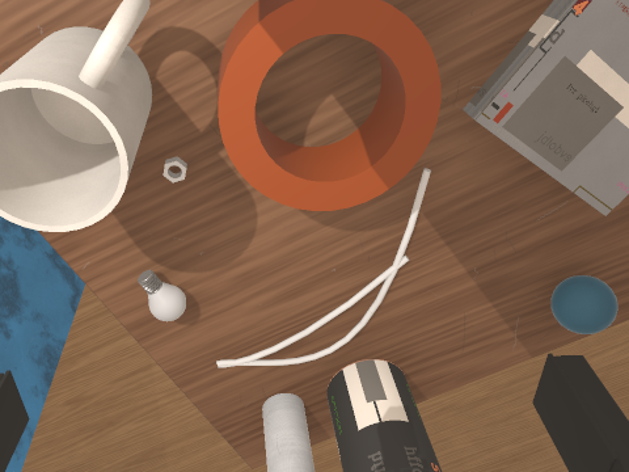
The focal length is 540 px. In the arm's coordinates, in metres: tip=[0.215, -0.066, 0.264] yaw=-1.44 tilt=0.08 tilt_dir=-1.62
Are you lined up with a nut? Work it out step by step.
Nut: pixel (174, 176)
Where the gripper would land: (244, 98)
Offset right in the image ≈ -0.043 m
Offset up in the image ≈ -0.060 m
Image right, in the arm's axes = (cos(yaw), sin(yaw)) = (cos(-1.44), sin(-1.44)) = (0.130, -0.991)
Image up, in the arm's axes = (-sin(yaw), cos(yaw)) = (0.991, 0.130)
Move = offset right × image right + offset up × image up = -0.043 × (0.130, -0.991) + (-0.060) × (0.991, 0.130) = (-0.065, 0.035) m
Goal = tip + move = (0.215, -0.066) + (-0.065, 0.035) = (0.150, -0.031) m
Distance to move = √((-0.065)² + 0.035²) = 0.074 m
Lined up (within 0.02 m)? 0.074 ≥ 0.02, so no
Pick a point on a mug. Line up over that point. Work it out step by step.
Mug: pixel (54, 137)
Where the gripper would land: (244, 98)
Offset right in the image ≈ -0.104 m
Offset up in the image ≈ -0.028 m
Image right, in the arm's axes = (cos(yaw), sin(yaw)) = (cos(-1.44), sin(-1.44)) = (0.130, -0.991)
Image up, in the arm's axes = (-sin(yaw), cos(yaw)) = (0.991, 0.130)
Move = offset right × image right + offset up × image up = -0.104 × (0.130, -0.991) + (-0.028) × (0.991, 0.130) = (-0.041, 0.099) m
Goal = tip + move = (0.215, -0.066) + (-0.041, 0.099) = (0.174, 0.033) m
Distance to move = √((-0.041)² + 0.099²) = 0.107 m
Lined up to begin with (within 0.02 m)? 0.107 ≥ 0.02, so no
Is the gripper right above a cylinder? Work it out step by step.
Cylinder: pixel (286, 434)
Where the gripper would land: (244, 98)
Offset right in the image ≈ 0.017 m
Offset up in the image ≈ -0.262 m
Image right, in the arm's axes = (cos(yaw), sin(yaw)) = (cos(-1.44), sin(-1.44)) = (0.130, -0.991)
Image up, in the arm's axes = (-sin(yaw), cos(yaw)) = (0.991, 0.130)
Move = offset right × image right + offset up × image up = 0.017 × (0.130, -0.991) + (-0.262) × (0.991, 0.130) = (-0.257, -0.051) m
Goal = tip + move = (0.215, -0.066) + (-0.257, -0.051) = (-0.042, -0.117) m
Distance to move = √((-0.257)² + (-0.051)²) = 0.262 m
Lined up (within 0.02 m)? 0.262 ≥ 0.02, so no
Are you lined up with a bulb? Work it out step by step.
Bulb: pixel (163, 296)
Where the gripper would land: (244, 98)
Offset right in the image ≈ -0.060 m
Offset up in the image ≈ -0.138 m
Image right, in the arm's axes = (cos(yaw), sin(yaw)) = (cos(-1.44), sin(-1.44)) = (0.130, -0.991)
Image up, in the arm's axes = (-sin(yaw), cos(yaw)) = (0.991, 0.130)
Move = offset right × image right + offset up × image up = -0.060 × (0.130, -0.991) + (-0.138) × (0.991, 0.130) = (-0.145, 0.042) m
Goal = tip + move = (0.215, -0.066) + (-0.145, 0.042) = (0.070, -0.024) m
Distance to move = √((-0.145)² + 0.042²) = 0.151 m
Lined up (within 0.02 m)? 0.151 ≥ 0.02, so no
